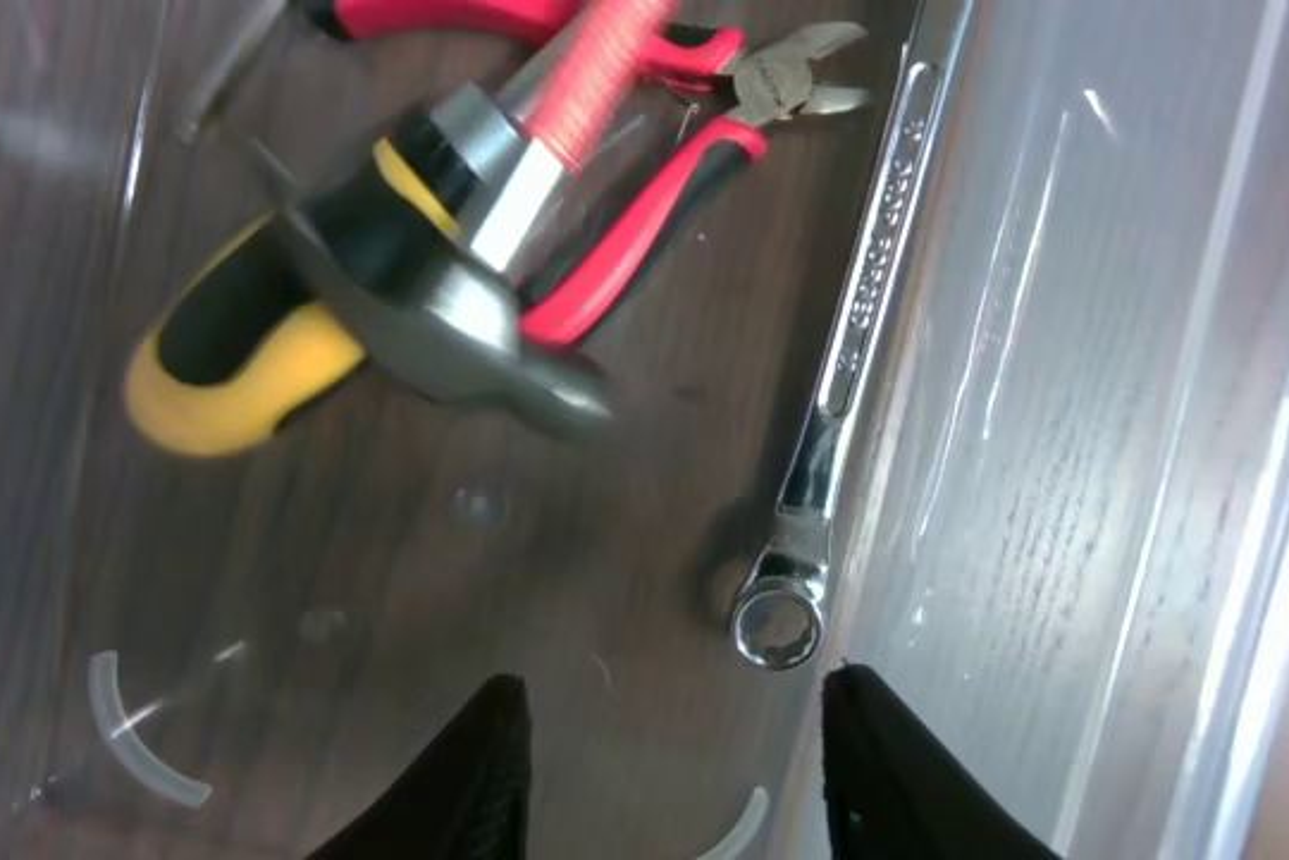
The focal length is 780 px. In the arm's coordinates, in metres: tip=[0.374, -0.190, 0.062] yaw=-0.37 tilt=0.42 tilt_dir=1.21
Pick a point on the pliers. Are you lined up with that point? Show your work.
Pliers: pixel (769, 84)
Going straight down, the gripper lands at: (699, 576)
Gap right in the image ≈ 0.013 m
Gap up in the image ≈ 0.099 m
Image right, in the arm's axes = (cos(yaw), sin(yaw)) = (cos(-0.37), sin(-0.37)) = (0.932, -0.362)
Image up, in the arm's axes = (-sin(yaw), cos(yaw)) = (0.362, 0.932)
Move = gap right * image right + gap up * image up = 0.013 * (0.932, -0.362) + 0.099 * (0.362, 0.932) = (0.048, 0.088) m
Target = tip + move = (0.374, -0.190) + (0.048, 0.088) = (0.422, -0.102) m
Length of the move = sqrt(0.048^2 + 0.088^2) = 0.100 m
Lined up (within 0.02 m)? 0.100 >= 0.02, so no
